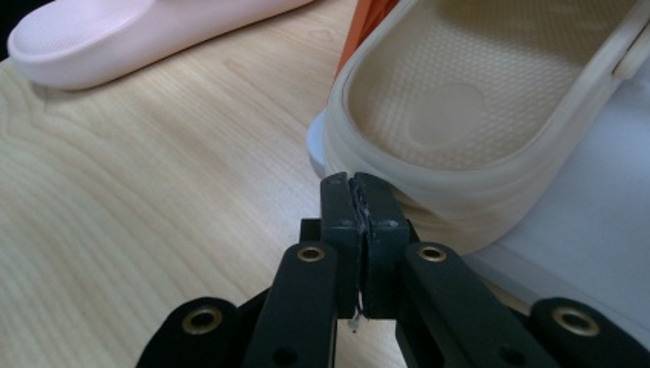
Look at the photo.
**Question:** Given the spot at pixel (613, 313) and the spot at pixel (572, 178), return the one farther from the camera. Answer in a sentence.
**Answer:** Of the spot at pixel (613, 313) and the spot at pixel (572, 178), the more remote from the camera is the spot at pixel (572, 178).

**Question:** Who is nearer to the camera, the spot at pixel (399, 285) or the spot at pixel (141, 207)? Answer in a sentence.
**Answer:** Comparing the spot at pixel (399, 285) and the spot at pixel (141, 207), the smaller distance from the camera belongs to the spot at pixel (399, 285).

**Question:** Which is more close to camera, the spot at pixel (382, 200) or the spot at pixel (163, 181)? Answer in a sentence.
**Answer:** Between the spot at pixel (382, 200) and the spot at pixel (163, 181), the one that comes first in depth is the spot at pixel (382, 200).

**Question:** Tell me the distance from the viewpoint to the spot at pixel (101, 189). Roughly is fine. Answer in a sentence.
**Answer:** The range from the camera to the spot at pixel (101, 189) is 185 mm.

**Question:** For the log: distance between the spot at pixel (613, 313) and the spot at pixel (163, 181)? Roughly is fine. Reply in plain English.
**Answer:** Straight-line distance, the spot at pixel (613, 313) to the spot at pixel (163, 181): 206 mm.

